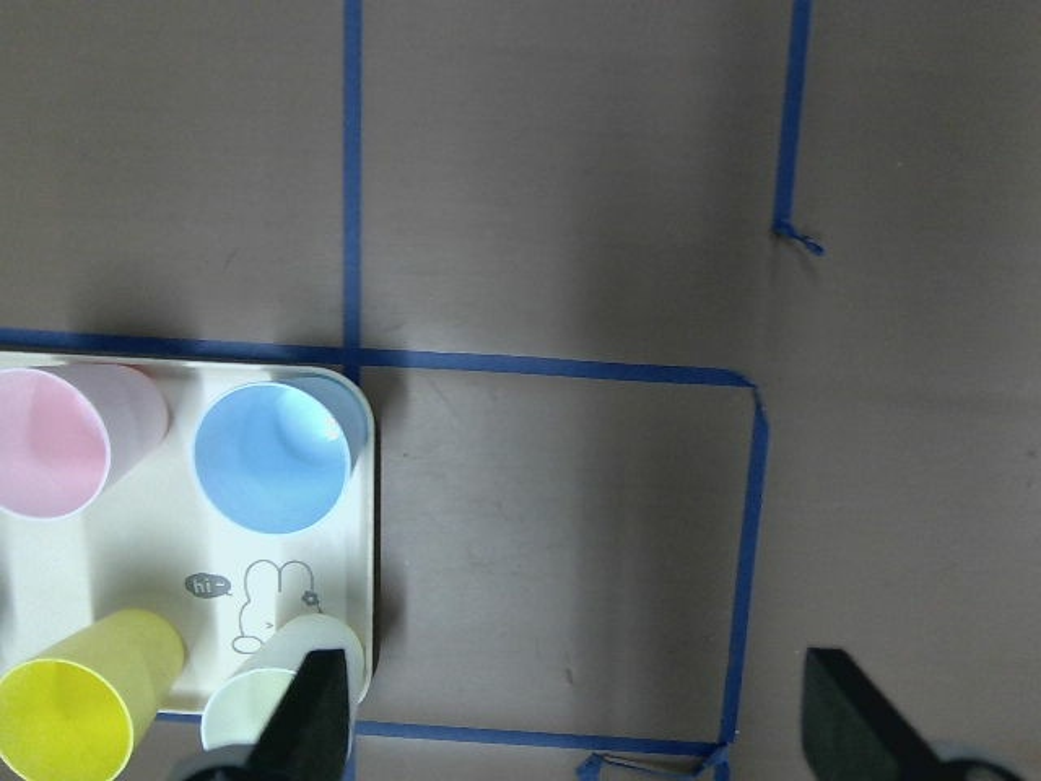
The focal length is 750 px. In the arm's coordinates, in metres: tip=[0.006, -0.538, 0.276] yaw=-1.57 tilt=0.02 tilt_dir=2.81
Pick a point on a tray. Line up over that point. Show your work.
Tray: at (150, 545)
Where the gripper would land: (553, 426)
Gap right in the image ~ -0.246 m
Gap up in the image ~ -0.070 m
Image right, in the arm's axes = (cos(yaw), sin(yaw)) = (cos(-1.57), sin(-1.57)) = (0.001, -1.000)
Image up, in the arm's axes = (-sin(yaw), cos(yaw)) = (1.000, 0.001)
Move = gap right * image right + gap up * image up = -0.246 * (0.001, -1.000) + (-0.070) * (1.000, 0.001) = (-0.070, 0.246) m
Target = tip + move = (0.006, -0.538) + (-0.070, 0.246) = (-0.064, -0.292) m
Length of the move = sqrt((-0.070)**2 + 0.246**2) = 0.256 m
Already lined up (within 0.02 m)? 0.256 >= 0.02, so no
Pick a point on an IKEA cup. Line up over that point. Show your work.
IKEA cup: at (77, 422)
Where the gripper would land: (553, 426)
Gap right in the image ~ -0.273 m
Gap up in the image ~ 0.010 m
Image right, in the arm's axes = (cos(yaw), sin(yaw)) = (cos(-1.57), sin(-1.57)) = (0.001, -1.000)
Image up, in the arm's axes = (-sin(yaw), cos(yaw)) = (1.000, 0.001)
Move = gap right * image right + gap up * image up = -0.273 * (0.001, -1.000) + 0.010 * (1.000, 0.001) = (0.010, 0.273) m
Target = tip + move = (0.006, -0.538) + (0.010, 0.273) = (0.016, -0.265) m
Length of the move = sqrt(0.010**2 + 0.273**2) = 0.273 m
Already lined up (within 0.02 m)? 0.273 >= 0.02, so no
